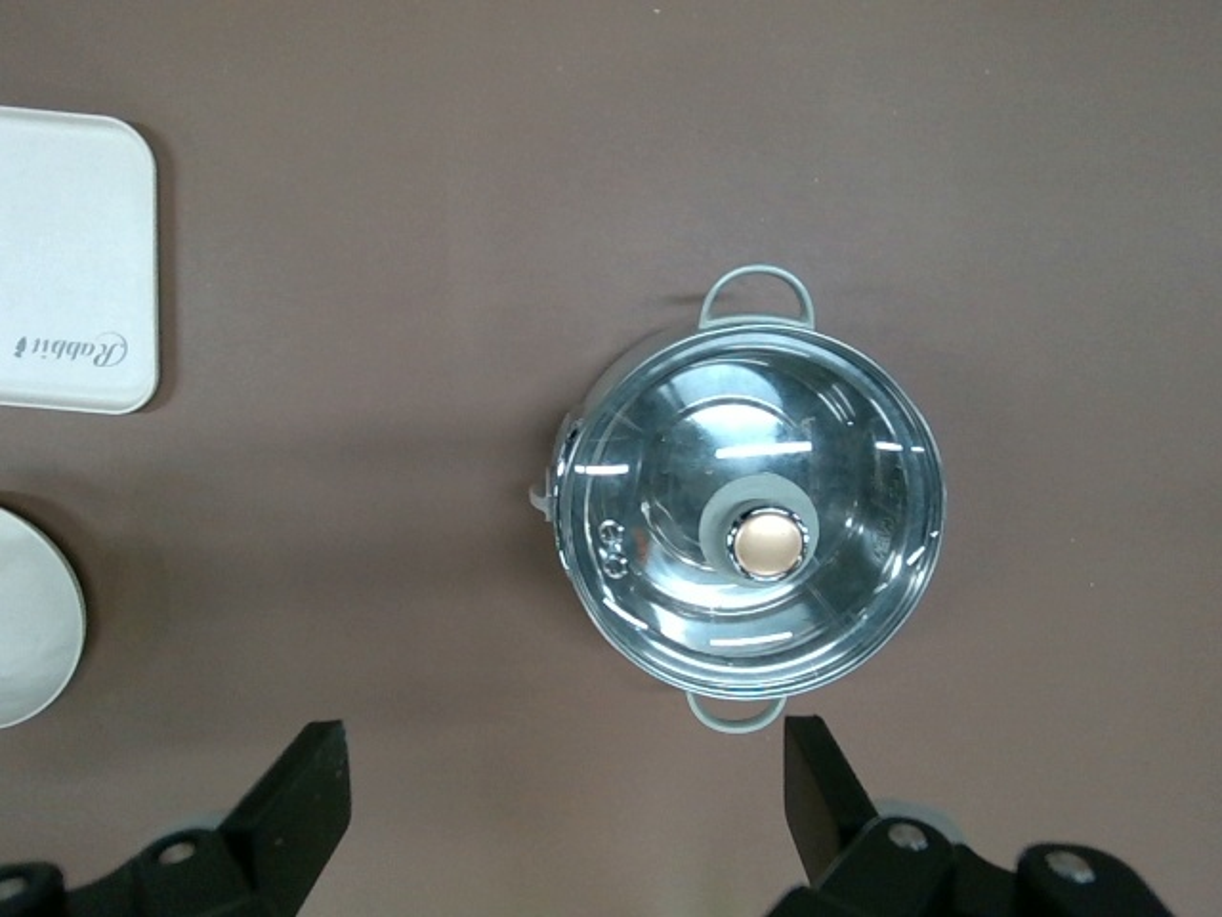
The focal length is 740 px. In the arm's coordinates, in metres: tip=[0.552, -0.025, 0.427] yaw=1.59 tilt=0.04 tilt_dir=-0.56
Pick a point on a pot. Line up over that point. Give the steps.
Pot: at (739, 495)
Spot straight below the gripper: (606, 474)
Gap right in the image ~ 0.079 m
Gap up in the image ~ -0.001 m
Image right, in the arm's axes = (cos(yaw), sin(yaw)) = (cos(1.59), sin(1.59)) = (-0.019, 1.000)
Image up, in the arm's axes = (-sin(yaw), cos(yaw)) = (-1.000, -0.019)
Move = gap right * image right + gap up * image up = 0.079 * (-0.019, 1.000) + (-0.001) * (-1.000, -0.019) = (-0.001, 0.079) m
New position = tip + move = (0.552, -0.025) + (-0.001, 0.079) = (0.551, 0.054) m
Length of the move = sqrt((-0.001)**2 + 0.079**2) = 0.079 m
Lined up already (within 0.02 m)? 0.079 >= 0.02, so no
